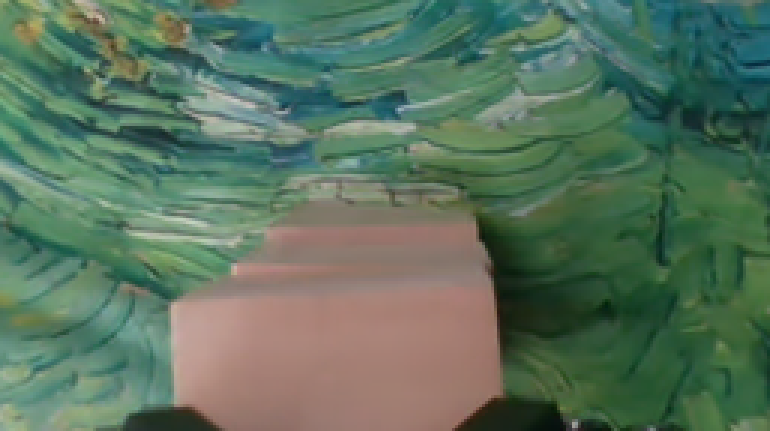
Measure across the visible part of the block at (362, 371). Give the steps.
True span ≈ 5.4 cm
Endpoints: (176, 380), (499, 366)
Span in the image = √((499 − 176)² + (380 − 366)²) = 323 px
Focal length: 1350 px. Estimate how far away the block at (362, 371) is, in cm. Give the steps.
Distance from the camera = focal length × true span / span in the image = 1350 × 5.4 / 323 = 22.6 cm
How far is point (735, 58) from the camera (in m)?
0.468
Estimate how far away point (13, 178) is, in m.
0.478
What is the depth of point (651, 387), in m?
0.463
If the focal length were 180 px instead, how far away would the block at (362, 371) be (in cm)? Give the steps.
Distance from the camera = focal length × true span / span in the image = 180 × 5.4 / 323 = 3.0 cm
